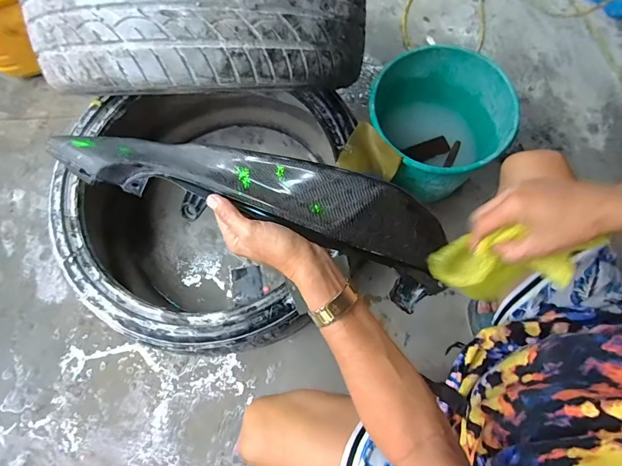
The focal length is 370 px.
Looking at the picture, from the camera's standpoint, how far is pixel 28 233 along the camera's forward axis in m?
0.956

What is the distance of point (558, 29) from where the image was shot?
3.340 ft

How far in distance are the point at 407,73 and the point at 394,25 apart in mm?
358

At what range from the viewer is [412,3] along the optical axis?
3.501 feet

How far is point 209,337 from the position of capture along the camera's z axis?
631 mm

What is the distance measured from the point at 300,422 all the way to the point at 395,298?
0.852 feet

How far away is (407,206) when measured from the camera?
396 millimetres

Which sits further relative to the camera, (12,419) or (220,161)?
(12,419)

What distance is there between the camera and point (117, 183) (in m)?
0.396

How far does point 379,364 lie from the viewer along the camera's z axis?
1.220 ft

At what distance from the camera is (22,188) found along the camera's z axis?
98.6 cm

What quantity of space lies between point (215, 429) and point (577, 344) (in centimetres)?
72.1

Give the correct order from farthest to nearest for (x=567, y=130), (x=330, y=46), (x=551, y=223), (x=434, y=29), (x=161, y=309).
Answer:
(x=434, y=29), (x=567, y=130), (x=161, y=309), (x=330, y=46), (x=551, y=223)

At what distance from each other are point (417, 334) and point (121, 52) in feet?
2.512

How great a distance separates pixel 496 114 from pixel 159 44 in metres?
0.634

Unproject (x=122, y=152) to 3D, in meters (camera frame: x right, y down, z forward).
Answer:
(-0.198, -0.084, 0.391)

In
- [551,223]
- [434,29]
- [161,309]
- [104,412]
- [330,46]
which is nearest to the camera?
[551,223]

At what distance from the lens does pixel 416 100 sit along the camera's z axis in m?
0.917

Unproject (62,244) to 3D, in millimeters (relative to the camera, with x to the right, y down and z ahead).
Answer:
(-459, 21, 691)

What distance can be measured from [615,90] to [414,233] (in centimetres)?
92.2

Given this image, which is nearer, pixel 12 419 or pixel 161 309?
pixel 161 309

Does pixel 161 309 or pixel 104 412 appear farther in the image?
pixel 104 412

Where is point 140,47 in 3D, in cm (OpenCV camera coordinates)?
(-22.7, -24.7, 49.7)
